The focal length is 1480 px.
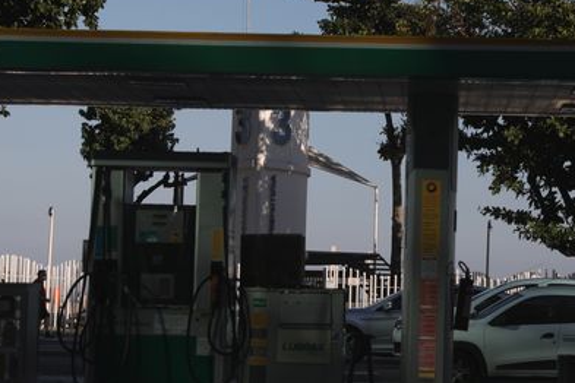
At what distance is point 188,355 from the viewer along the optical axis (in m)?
15.5

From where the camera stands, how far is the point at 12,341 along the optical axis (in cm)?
1541

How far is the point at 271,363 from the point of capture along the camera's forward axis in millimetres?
15292

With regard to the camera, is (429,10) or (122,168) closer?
(122,168)

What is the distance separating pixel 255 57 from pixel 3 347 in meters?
4.01

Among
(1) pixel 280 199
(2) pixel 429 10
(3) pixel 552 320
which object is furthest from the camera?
(2) pixel 429 10

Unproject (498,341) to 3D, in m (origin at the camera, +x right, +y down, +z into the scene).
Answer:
(3.16, 2.25, 22.12)

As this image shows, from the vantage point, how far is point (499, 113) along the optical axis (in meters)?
17.4

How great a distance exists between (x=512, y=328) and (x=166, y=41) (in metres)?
9.54

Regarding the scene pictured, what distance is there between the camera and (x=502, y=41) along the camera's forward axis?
14.2 metres

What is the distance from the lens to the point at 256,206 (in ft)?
92.0

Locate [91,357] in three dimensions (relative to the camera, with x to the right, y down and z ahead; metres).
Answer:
(-2.02, 1.72, 15.53)

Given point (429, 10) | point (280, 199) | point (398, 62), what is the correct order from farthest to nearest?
1. point (429, 10)
2. point (280, 199)
3. point (398, 62)

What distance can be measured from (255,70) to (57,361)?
1350 centimetres

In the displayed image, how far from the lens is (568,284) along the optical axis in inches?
891

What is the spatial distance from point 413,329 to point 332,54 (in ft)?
9.91

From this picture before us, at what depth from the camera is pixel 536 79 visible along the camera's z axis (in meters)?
14.4

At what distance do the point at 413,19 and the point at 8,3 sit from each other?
520 inches

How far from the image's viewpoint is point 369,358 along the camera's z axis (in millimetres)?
15614

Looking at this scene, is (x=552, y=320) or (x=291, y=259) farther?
(x=552, y=320)

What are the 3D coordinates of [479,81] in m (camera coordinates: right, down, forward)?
(1.91, -1.11, 14.73)

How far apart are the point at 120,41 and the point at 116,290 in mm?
2677

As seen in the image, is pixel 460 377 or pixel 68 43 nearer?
pixel 68 43
